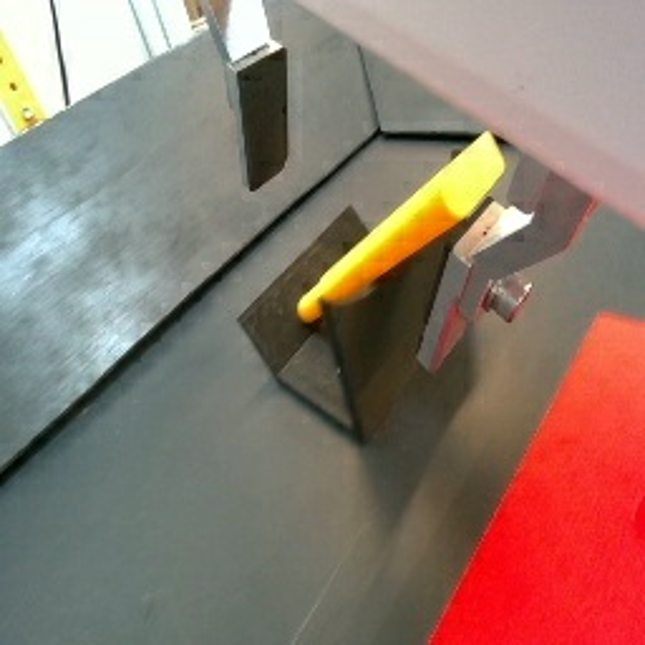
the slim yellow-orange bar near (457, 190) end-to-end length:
15.0 cm
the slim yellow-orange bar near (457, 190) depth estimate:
15.1 cm
